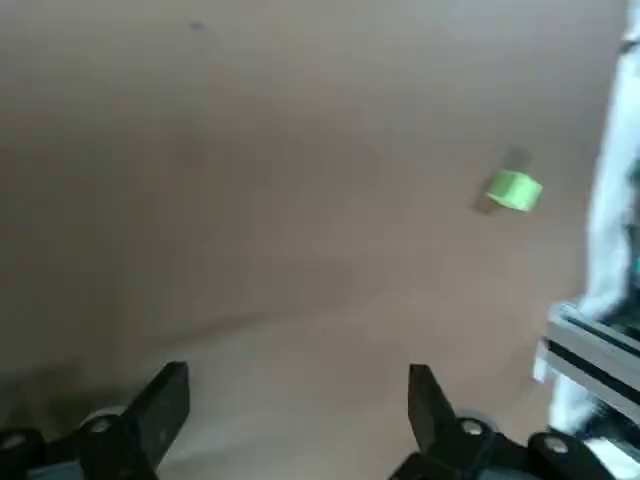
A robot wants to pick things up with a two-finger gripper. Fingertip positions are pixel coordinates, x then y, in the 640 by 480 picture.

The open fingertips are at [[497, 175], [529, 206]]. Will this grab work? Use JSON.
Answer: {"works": true}

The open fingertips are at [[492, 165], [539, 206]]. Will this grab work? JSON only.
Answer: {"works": true}

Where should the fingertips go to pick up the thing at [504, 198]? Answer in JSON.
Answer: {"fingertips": [[492, 178], [531, 206]]}

